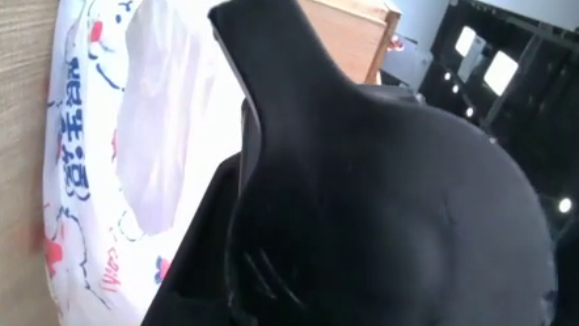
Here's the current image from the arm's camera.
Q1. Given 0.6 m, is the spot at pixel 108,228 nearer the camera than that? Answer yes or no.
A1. yes

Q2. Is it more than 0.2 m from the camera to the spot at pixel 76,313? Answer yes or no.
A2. yes

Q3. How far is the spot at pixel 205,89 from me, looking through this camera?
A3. 0.423 m

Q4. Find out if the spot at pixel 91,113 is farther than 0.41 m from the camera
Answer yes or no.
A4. no

